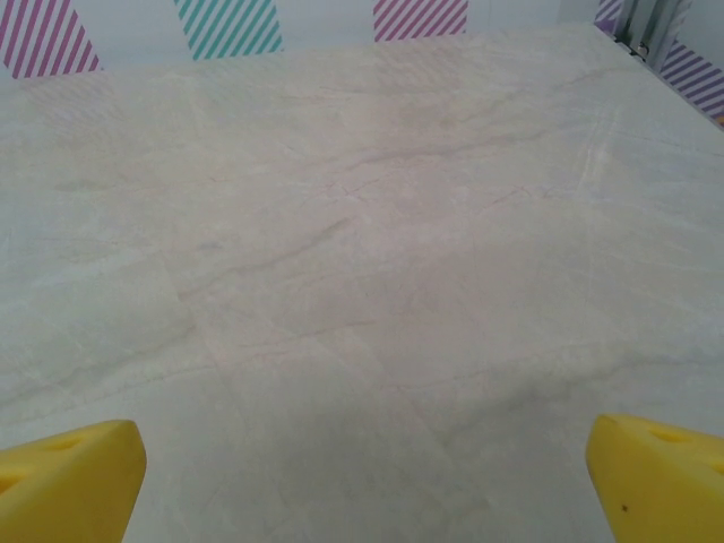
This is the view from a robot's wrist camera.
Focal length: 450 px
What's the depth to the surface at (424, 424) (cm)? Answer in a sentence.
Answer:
Looking through the camera, the surface at (424, 424) is about 16.5cm away.
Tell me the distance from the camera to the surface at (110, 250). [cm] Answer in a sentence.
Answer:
The distance between the camera and the surface at (110, 250) comes out to 24.1cm.
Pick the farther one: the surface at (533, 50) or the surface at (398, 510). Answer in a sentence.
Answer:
In this photo, of the surface at (533, 50) and the surface at (398, 510), the more distant one is the surface at (533, 50).
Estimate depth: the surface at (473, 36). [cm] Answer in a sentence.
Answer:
The surface at (473, 36) is at a depth of 40.1cm.
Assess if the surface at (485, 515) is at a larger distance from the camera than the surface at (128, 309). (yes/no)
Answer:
No
